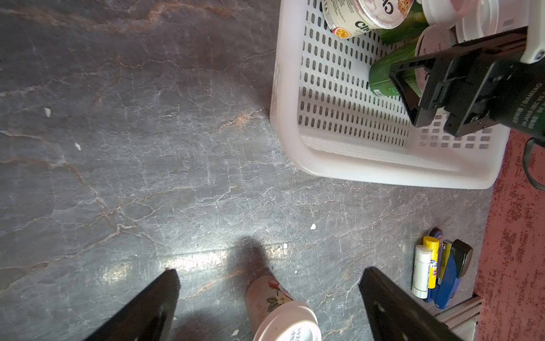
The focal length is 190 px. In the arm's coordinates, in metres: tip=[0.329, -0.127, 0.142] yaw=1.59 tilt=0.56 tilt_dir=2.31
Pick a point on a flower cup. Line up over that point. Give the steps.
Flower cup: at (275, 304)
Spot straight below the gripper: (220, 204)
Gap right in the image ≈ 0.044 m
Gap up in the image ≈ -0.091 m
Image right, in the arm's axes = (cos(yaw), sin(yaw)) = (cos(1.59), sin(1.59)) = (-0.019, 1.000)
Image up, in the arm's axes = (-sin(yaw), cos(yaw)) = (-1.000, -0.019)
Move = gap right · image right + gap up · image up = 0.044 · (-0.019, 1.000) + (-0.091) · (-1.000, -0.019) = (0.090, 0.046) m
Goal = tip + move = (0.329, -0.127) + (0.090, 0.046) = (0.419, -0.081) m
Distance to move = √(0.090² + 0.046²) = 0.101 m
Lined up already (within 0.02 m)? 0.101 ≥ 0.02, so no
